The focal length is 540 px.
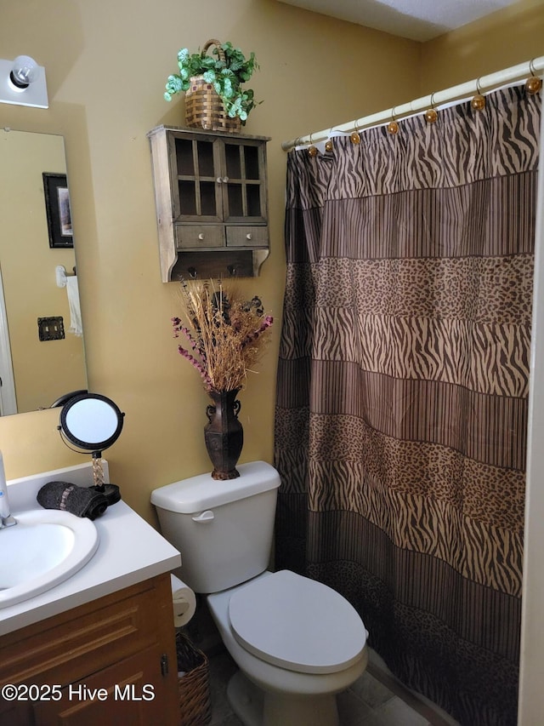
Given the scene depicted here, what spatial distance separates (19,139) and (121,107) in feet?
1.12

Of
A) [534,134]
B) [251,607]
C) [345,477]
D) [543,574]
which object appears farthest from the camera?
[345,477]

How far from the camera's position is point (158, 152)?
1.72 m

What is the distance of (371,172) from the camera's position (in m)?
1.78

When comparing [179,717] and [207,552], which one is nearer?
[179,717]

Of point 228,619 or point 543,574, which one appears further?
point 228,619

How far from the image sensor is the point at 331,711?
1.70m

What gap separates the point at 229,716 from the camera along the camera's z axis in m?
1.86

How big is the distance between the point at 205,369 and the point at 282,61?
1177mm

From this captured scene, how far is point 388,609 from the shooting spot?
6.50 ft

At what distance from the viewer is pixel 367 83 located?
7.38 feet

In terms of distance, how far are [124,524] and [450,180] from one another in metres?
1.37

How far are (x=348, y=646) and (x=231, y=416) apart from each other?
2.65ft

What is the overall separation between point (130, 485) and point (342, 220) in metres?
1.17

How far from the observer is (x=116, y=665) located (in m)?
1.30

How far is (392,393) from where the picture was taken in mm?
1807

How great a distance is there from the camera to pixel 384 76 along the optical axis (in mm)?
2289

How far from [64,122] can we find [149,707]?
162 cm

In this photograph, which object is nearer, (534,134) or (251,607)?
(534,134)

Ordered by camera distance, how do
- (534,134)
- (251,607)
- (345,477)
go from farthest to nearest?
1. (345,477)
2. (251,607)
3. (534,134)

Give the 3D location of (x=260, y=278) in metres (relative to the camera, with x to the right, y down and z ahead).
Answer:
(-0.04, -0.32, 2.08)

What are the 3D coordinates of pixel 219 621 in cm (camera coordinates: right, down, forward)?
(-17, 85, 178)

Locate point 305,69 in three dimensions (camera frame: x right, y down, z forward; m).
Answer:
(0.13, -1.12, 2.07)
